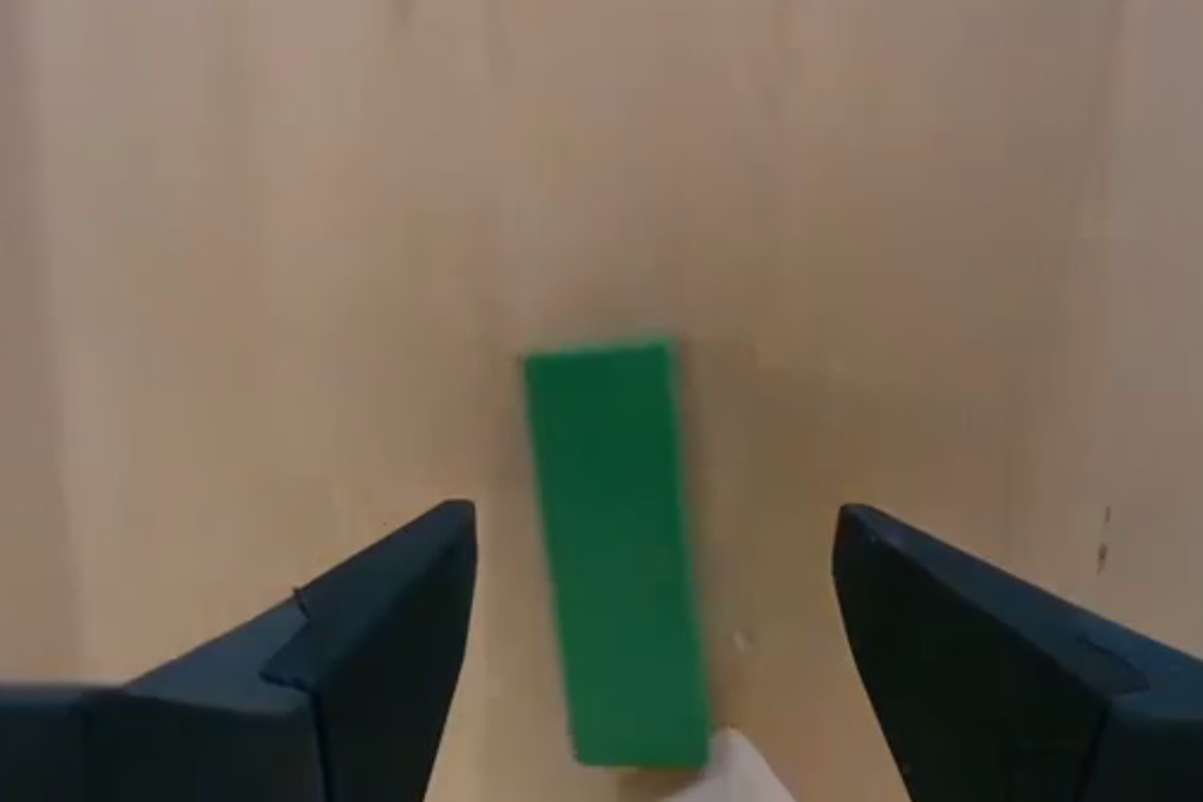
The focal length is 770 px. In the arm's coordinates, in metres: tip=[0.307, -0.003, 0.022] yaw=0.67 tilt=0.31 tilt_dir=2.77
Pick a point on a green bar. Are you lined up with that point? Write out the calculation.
Green bar: pixel (602, 390)
Spot straight below the gripper: (666, 510)
Error right in the image ≈ -0.011 m
Error up in the image ≈ 0.020 m
Image right, in the arm's axes = (cos(yaw), sin(yaw)) = (cos(0.67), sin(0.67)) = (0.784, 0.621)
Image up, in the arm's axes = (-sin(yaw), cos(yaw)) = (-0.621, 0.784)
Move = error right × image right + error up × image up = -0.011 × (0.784, 0.621) + 0.020 × (-0.621, 0.784) = (-0.021, 0.009) m
New position = tip + move = (0.307, -0.003) + (-0.021, 0.009) = (0.286, 0.006) m
Distance to move = √((-0.021)² + 0.009²) = 0.023 m
Lined up (within 0.02 m)? 0.023 ≥ 0.02, so no
